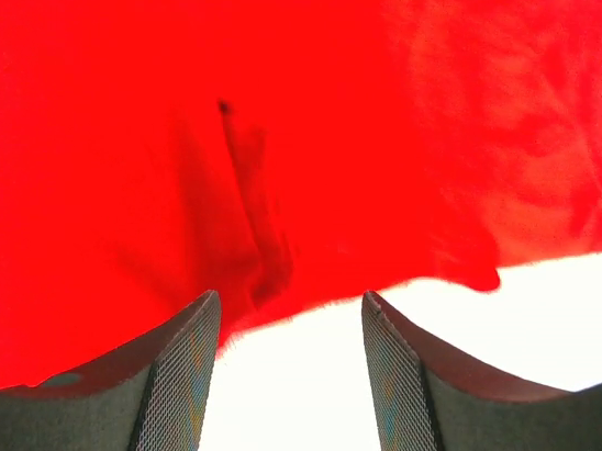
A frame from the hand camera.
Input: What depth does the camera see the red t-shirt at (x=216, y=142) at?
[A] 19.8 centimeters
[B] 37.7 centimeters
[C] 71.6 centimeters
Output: A
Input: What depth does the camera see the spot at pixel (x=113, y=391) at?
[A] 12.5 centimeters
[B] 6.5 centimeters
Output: B
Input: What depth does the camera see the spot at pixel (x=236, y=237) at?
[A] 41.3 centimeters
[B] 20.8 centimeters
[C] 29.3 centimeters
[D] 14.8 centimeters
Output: B
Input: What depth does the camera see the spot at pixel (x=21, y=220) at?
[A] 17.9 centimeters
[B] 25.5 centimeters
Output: A
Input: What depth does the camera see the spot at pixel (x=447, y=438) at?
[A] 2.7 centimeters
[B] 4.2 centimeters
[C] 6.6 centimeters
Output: C
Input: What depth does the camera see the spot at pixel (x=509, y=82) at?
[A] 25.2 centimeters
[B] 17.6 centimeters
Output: A
